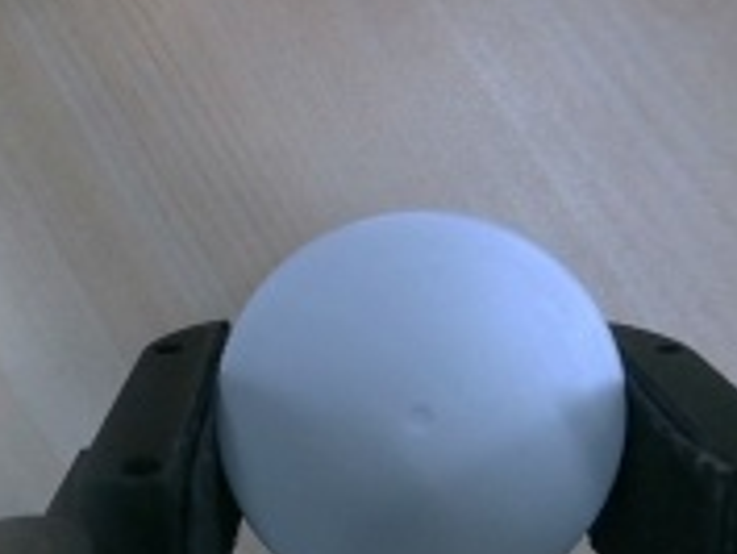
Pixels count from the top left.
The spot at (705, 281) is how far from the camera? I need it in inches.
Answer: 5.9
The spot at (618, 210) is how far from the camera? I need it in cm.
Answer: 15.0
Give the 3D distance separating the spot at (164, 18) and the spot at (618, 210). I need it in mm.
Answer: 80
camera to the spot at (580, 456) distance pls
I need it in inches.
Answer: 3.3
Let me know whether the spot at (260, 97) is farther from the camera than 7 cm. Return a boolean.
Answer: true
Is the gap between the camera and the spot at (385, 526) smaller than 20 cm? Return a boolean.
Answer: true
